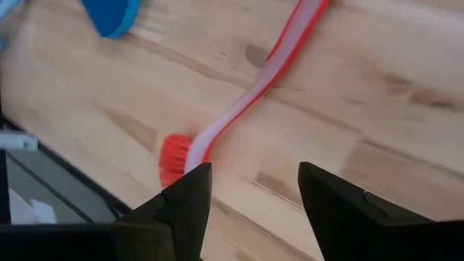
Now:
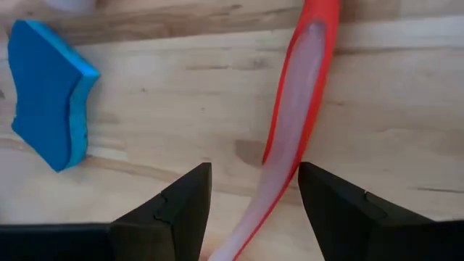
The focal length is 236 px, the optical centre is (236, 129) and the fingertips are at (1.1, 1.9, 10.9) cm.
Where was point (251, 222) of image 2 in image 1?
[239, 103]
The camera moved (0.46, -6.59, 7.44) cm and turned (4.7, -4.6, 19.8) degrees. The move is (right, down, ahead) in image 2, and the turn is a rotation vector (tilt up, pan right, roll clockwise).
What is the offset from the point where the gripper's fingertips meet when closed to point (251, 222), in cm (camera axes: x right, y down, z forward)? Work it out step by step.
In image 1: (239, 103)
Lens distortion: small
Without the rotation = (239, 103) rotated by (-4.7, 4.6, -19.8) degrees = (252, 119)
Parallax in y = 119 - 222 = -103 px
Pixels from centre = 119 - 129 = -10 px
Depth = (focal length × move down - pixels from centre × move ahead) / parallax = (236 × (-6.59) - (-10) × 7.44) / (-103) = (-1555.24 - (-74.4)) / (-103) = -1480.84 / (-103) = 14.4 cm
Right of the camera = (x - centre x) × depth / focal length = (251 - 236) × 14.4 / 236 = 0.9 cm
Down from the camera = (y - centre y) × depth / focal length = (222 - 129) × 14.4 / 236 = 5.7 cm
Offset = (right, down, depth) - fingertips = (0.9, 5.7, 14.4) - (1.1, 1.9, 10.9) = (-0.2, 3.8, 3.5) cm
If I closed now, would that point be between the fingertips? no
